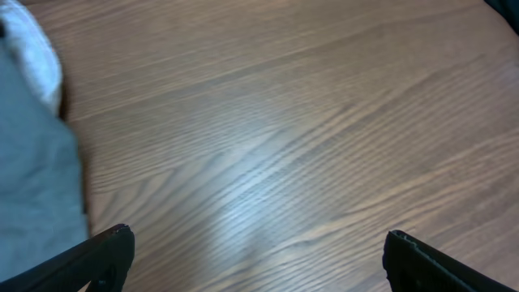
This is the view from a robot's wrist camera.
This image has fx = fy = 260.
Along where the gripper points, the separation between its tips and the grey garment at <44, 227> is 8.5 cm.
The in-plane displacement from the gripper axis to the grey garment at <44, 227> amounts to 17.0 cm to the left and 7.5 cm down.
